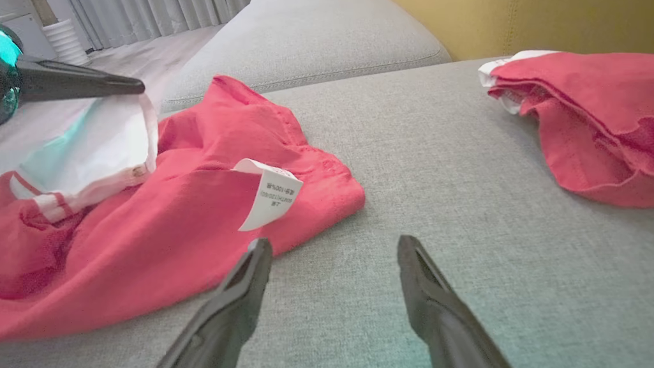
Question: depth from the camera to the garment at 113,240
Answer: The distance between the lens and the garment at 113,240 is 0.149 m.

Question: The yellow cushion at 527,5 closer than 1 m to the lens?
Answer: Yes

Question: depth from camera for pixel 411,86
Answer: The distance between the lens and pixel 411,86 is 0.329 m.

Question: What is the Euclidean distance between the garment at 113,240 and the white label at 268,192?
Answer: The white label at 268,192 lies at a distance from the garment at 113,240 of about 0.079 m.

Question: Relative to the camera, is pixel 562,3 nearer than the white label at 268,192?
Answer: No

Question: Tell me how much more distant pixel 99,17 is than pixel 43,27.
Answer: Taking pixel 43,27 as the reference, pixel 99,17 is farther away by 0.669 m.

